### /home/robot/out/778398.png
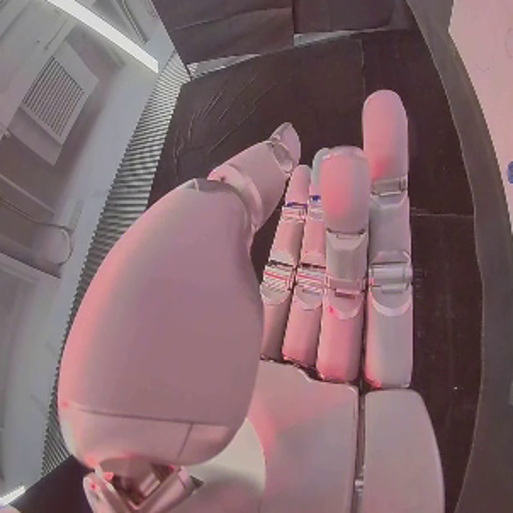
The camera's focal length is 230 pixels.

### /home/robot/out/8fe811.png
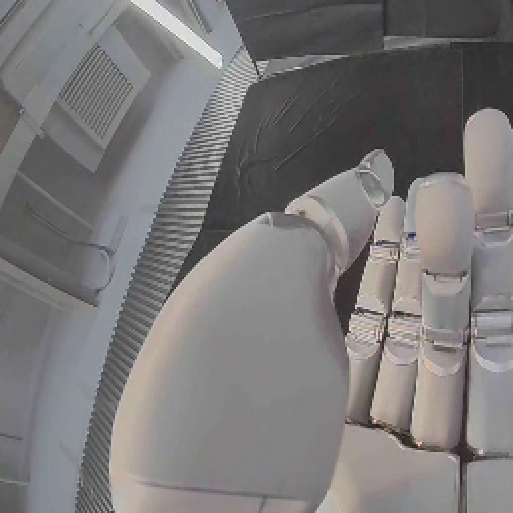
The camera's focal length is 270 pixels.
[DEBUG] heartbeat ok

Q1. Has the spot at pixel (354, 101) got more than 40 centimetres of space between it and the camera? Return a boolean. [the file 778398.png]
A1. True

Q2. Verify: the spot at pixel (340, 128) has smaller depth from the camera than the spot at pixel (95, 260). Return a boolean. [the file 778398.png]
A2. True

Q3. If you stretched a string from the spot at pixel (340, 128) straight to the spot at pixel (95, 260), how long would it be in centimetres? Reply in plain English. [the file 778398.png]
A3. From the spot at pixel (340, 128) to the spot at pixel (95, 260) it is 148 centimetres.

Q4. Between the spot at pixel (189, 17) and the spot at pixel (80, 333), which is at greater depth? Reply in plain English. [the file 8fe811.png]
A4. Ranking the spot at pixel (189, 17) and the spot at pixel (80, 333) by depth, the farther comes out as the spot at pixel (189, 17).

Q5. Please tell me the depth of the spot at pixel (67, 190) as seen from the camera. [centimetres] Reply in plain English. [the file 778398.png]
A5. The depth of the spot at pixel (67, 190) is 136 centimetres.

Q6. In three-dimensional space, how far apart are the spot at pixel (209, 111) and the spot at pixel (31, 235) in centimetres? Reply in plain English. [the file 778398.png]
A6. The distance of the spot at pixel (209, 111) from the spot at pixel (31, 235) is about 149 centimetres.

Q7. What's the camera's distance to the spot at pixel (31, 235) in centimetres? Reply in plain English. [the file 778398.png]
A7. The camera is separated from the spot at pixel (31, 235) by 118 centimetres.

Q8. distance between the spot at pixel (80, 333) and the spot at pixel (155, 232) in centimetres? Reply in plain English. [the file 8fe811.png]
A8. The spot at pixel (80, 333) and the spot at pixel (155, 232) are 70 centimetres apart.

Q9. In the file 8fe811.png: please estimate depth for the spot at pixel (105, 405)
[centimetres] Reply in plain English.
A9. The spot at pixel (105, 405) sits 135 centimetres from the camera.

